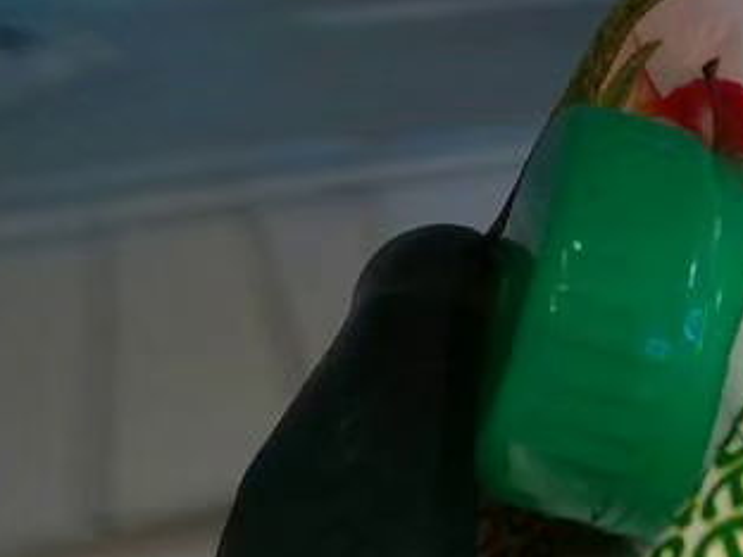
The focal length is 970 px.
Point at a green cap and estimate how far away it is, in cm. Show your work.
Pixel: (634, 229)
Endpoints: (558, 514), (666, 124)
Size in the image = sqrt((666 - 558)^2 + (514 - 124)^2) = 405 px
True size: about 2.6 cm
Distance = focal length * true size / size in the image = 970 * 2.6 / 405 = 6.2 cm
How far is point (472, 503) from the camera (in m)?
0.06
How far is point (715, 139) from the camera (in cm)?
7.0
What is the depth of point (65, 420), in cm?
16.6
